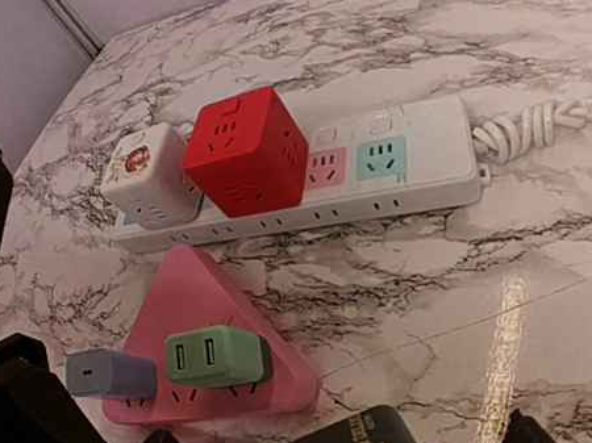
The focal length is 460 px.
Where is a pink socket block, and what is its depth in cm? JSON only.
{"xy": [192, 296], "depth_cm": 27.6}
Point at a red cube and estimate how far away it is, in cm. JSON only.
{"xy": [245, 155], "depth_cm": 25.9}
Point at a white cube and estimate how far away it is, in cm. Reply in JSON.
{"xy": [146, 184], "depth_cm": 29.3}
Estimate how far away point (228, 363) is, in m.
0.203
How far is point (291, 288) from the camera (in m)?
0.306
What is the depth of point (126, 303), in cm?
35.7
